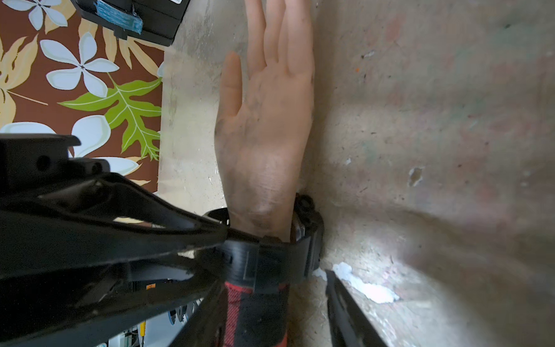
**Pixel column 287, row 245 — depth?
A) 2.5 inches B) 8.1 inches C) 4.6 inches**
C

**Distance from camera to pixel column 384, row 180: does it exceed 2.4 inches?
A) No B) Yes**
B

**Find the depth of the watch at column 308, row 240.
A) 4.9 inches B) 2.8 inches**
A

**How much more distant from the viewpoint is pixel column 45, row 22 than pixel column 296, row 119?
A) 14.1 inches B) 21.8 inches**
A

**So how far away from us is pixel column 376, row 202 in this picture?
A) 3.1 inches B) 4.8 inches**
B

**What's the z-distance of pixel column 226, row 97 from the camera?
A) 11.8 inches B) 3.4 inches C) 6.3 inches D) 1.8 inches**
C

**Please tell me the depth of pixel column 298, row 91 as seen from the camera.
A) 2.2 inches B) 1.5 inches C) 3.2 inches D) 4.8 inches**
D

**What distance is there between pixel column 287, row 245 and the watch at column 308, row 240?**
0.6 inches.

